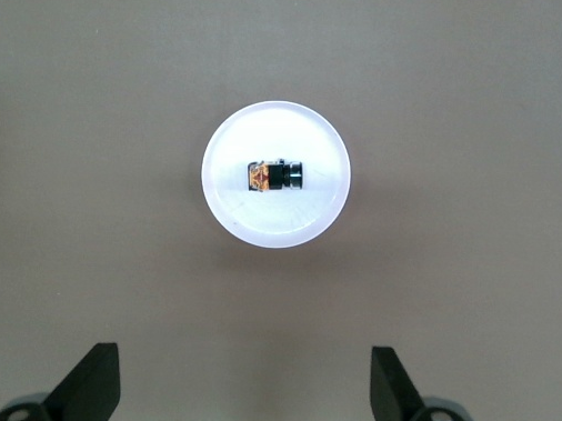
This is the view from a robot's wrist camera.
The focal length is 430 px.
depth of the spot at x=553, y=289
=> 592 mm
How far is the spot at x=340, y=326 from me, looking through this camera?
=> 604 mm
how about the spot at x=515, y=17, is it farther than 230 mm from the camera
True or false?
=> true
